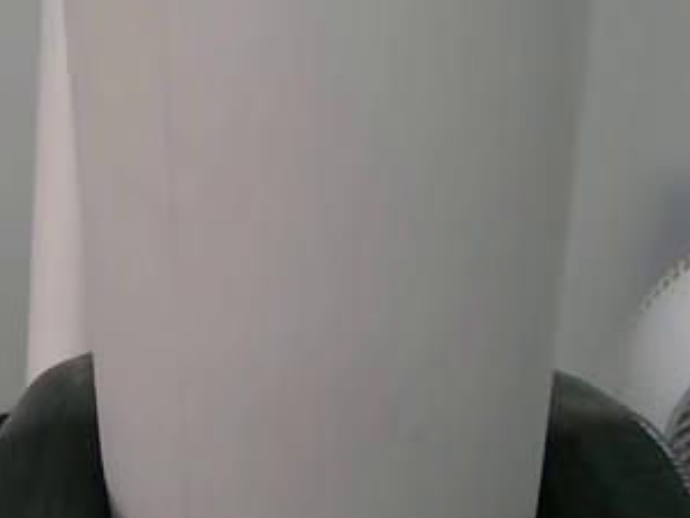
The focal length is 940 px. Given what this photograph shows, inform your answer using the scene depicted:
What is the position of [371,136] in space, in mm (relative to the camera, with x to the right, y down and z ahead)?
(1, -7, 57)

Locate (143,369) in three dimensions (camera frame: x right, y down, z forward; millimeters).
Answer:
(-13, 7, 61)

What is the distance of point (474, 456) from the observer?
0.202ft

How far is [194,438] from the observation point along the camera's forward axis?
0.059 m

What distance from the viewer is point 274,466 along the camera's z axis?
58 mm

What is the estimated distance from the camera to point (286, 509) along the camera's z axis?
0.059m

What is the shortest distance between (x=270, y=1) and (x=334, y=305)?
1.8cm

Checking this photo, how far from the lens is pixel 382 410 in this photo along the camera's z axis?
5.8 cm

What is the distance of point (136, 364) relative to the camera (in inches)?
2.41

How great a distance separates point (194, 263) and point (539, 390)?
0.025 m

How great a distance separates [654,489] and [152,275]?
0.037 meters

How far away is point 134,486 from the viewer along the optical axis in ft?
0.205

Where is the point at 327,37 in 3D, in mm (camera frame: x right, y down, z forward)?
(-1, -13, 56)

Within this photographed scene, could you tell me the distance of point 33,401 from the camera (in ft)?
0.238

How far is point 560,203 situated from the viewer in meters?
0.065
